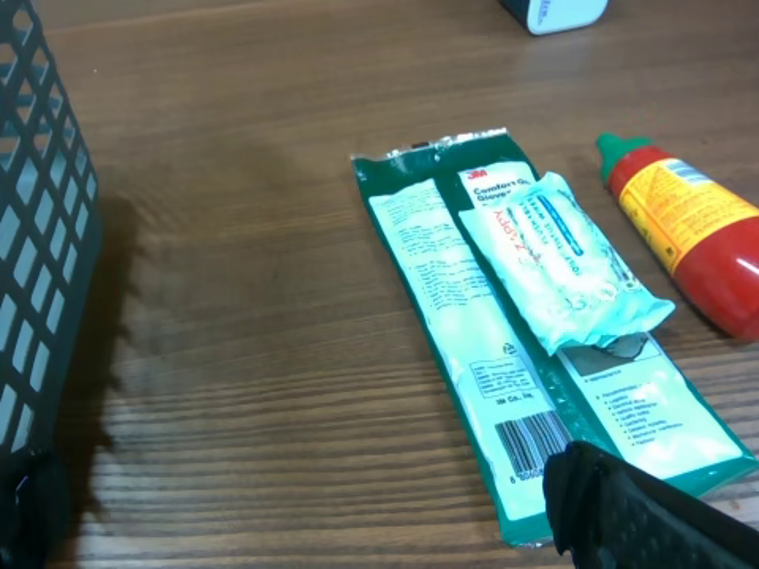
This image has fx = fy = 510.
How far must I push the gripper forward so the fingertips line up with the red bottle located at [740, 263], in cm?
19 centimetres
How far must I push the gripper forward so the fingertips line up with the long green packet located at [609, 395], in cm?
16 centimetres
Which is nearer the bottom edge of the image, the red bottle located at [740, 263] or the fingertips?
The fingertips
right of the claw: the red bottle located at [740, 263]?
Yes
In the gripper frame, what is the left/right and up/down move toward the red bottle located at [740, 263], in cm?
Right: 24 centimetres, then down: 4 centimetres
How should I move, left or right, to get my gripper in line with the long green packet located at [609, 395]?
Right
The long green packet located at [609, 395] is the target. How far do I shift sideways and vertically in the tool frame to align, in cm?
Right: 16 centimetres, then down: 11 centimetres
